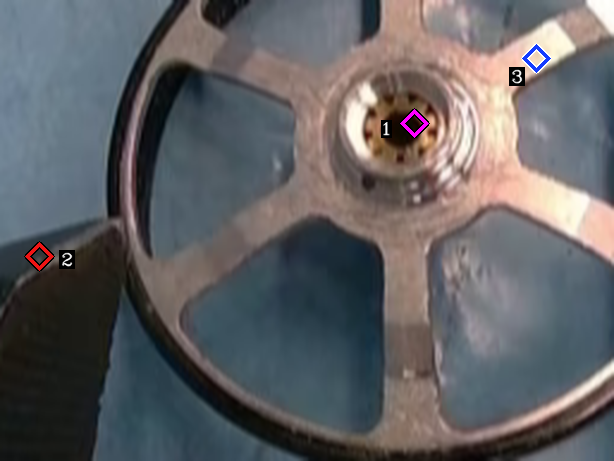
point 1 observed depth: 112 mm
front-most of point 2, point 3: point 2
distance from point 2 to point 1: 48 mm
